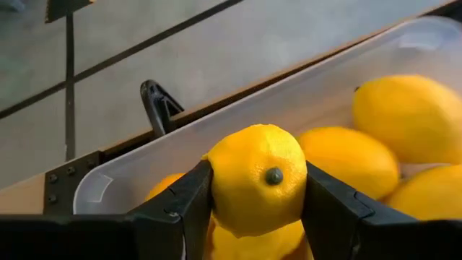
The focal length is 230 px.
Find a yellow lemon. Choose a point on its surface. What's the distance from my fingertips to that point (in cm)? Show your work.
Where the fingertips would meet: at (254, 173), depth ≈ 11.0 cm
Yellow lemon: at (255, 158), depth ≈ 9.0 cm
Ahead = object depth − fingertip depth = 9.0 − 11.0 = -2.0 cm
Right of the fingertips ≈ -0.1 cm
Down from the fingertips ≈ -0.9 cm
Distance = √(ahead² + right² + down²) = √((-2.0)² + (-0.1)² + (-0.9)²) = 2.2 cm
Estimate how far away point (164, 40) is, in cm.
155.8
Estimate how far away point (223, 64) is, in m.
1.338
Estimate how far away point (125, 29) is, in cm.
174.4
